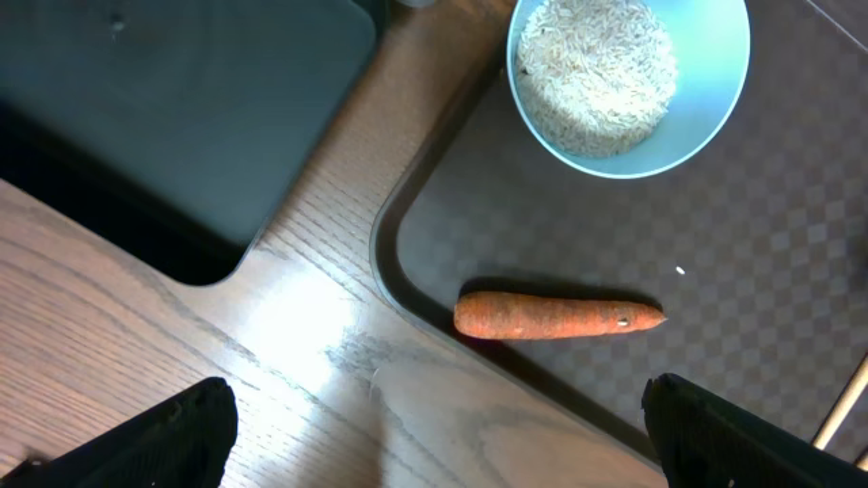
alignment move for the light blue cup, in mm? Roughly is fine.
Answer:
140 millimetres to the right; 76 millimetres up
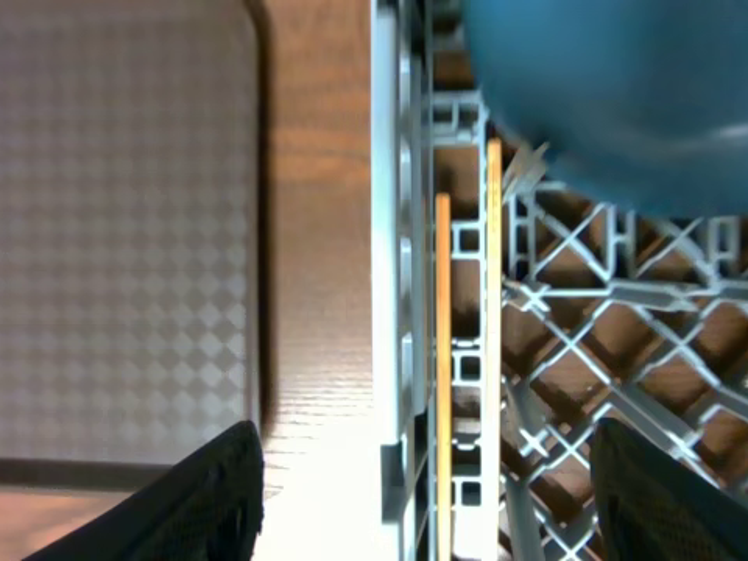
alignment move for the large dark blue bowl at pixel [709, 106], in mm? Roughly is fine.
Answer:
98 millimetres to the right; 53 millimetres up
